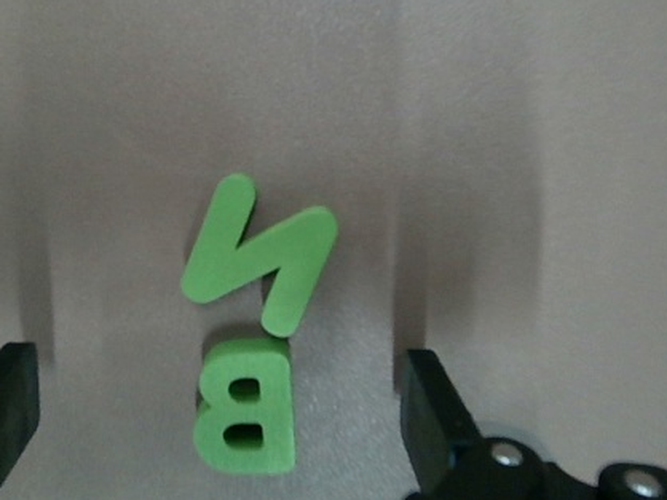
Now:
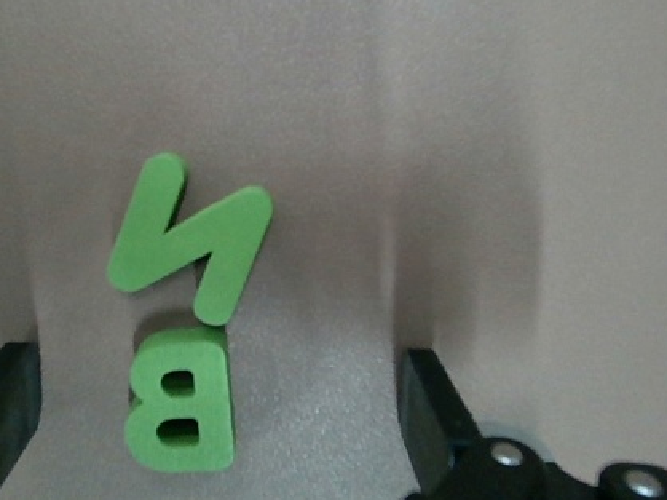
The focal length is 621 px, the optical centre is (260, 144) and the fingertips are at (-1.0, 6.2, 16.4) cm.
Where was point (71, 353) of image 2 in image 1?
[137, 357]
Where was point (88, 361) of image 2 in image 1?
[156, 365]
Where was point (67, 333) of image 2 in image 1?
[133, 336]
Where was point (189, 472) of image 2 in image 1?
[251, 473]
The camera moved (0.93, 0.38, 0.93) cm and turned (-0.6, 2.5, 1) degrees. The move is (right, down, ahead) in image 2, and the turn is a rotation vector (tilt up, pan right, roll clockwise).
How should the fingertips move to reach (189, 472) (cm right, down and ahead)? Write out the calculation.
Same point in image 1: (251, 473)
Lens distortion: small
Corrected for the turn = (251, 473) rotated by (0.6, -2.5, -1) degrees = (230, 466)
Disparity in x = 230 - 189 = 41 px
Pixels from centre = 230 - 260 = -30 px
Depth = (focal length * move right - pixels from centre * move ahead) / disparity = (621 * 0.93 - (-30) * 0.93) / 41 = (577.53 - (-27.9)) / 41 = 605.43 / 41 = 14.8 cm
Right of the camera = (x - centre x) * depth / focal length = (189 - 260) * 14.8 / 621 = -1.7 cm
Down from the camera = (y - centre y) * depth / focal length = (472 - 144) * 14.8 / 621 = 7.8 cm
From the fingertips = (right, down, depth) - fingertips = (-1.7, 7.8, 14.8) - (-1.0, 6.2, 16.4) = (-0.7, 1.6, -1.6) cm
Between the fingers? maybe
